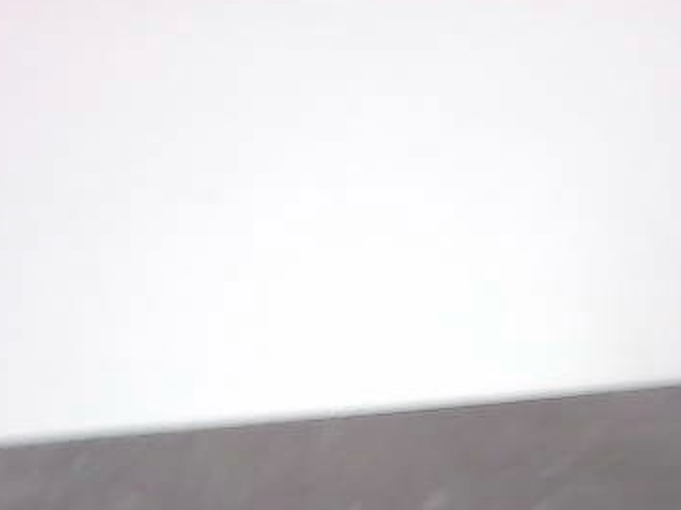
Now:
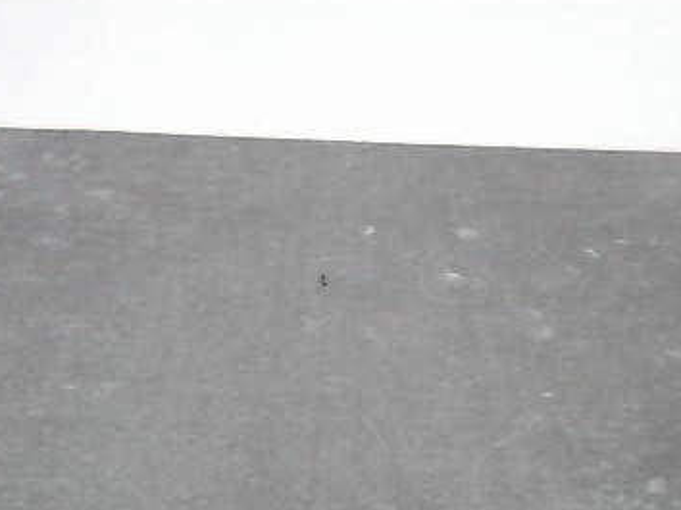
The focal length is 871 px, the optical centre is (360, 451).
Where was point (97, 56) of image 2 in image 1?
[113, 379]
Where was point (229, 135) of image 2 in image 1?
[227, 423]
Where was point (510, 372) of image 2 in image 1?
out of view
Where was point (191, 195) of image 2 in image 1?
[202, 493]
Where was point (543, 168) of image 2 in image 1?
[494, 423]
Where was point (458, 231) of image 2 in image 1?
[428, 503]
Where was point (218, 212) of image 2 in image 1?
[226, 509]
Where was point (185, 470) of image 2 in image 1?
out of view
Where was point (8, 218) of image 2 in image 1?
out of view
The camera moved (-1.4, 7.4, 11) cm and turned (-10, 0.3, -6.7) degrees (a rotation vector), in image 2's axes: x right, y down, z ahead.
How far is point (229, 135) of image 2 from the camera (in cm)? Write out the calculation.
Match in image 1: (227, 423)
Lens distortion: small
With the camera's turn undone = (227, 423) rotated by (10, -0.3, 6.7) degrees = (233, 252)
Disparity in y = 252 - 135 = 117 px
Pixels from centre = 252 - 451 = -199 px
Depth = (focal length * move down - pixels from centre * move ahead) / disparity = (871 * 7.4 - (-199) * 11) / 117 = (6445.4 - (-2189)) / 117 = 8634.4 / 117 = 73.8 cm
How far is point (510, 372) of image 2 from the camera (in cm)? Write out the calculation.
Match in image 1: out of view, so can't triangulate
Estimated depth: about 43.7 cm
